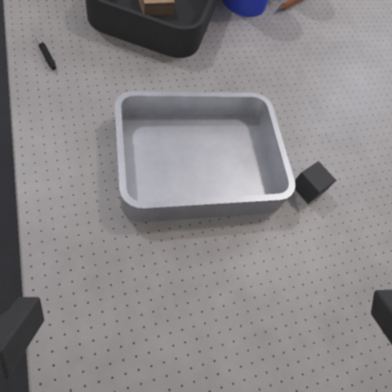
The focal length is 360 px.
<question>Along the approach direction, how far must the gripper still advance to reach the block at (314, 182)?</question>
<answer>Approx. 0.279 meters.</answer>
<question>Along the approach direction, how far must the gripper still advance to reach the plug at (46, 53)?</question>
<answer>Approx. 0.369 meters.</answer>
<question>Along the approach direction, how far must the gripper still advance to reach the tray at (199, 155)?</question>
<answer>Approx. 0.310 meters.</answer>
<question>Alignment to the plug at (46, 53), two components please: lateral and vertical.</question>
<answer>Roughly 0.189 meters left and 0.088 meters up.</answer>
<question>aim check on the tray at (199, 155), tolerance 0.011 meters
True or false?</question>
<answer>false</answer>
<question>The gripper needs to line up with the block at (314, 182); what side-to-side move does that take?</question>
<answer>Probably 0.119 meters right.</answer>
